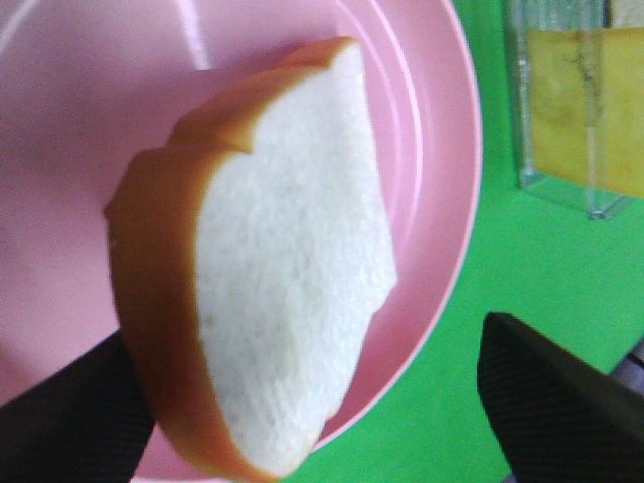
What's the forward offset of the pink plate at [99, 75] from the fingertips along the tool axis?
Roughly 2.0 in.
vertical distance from gripper axis to the pink plate at [99, 75] (gripper frame)?
2.4 in up.
Please report the left/right offset of the pink plate at [99, 75] from the gripper.
2.5 in to the left.
